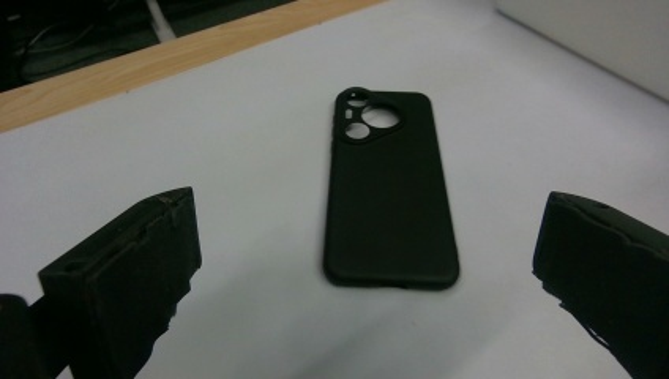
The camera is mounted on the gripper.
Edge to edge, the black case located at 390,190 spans 7.6 centimetres.
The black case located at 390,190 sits 22.2 centimetres from the camera.
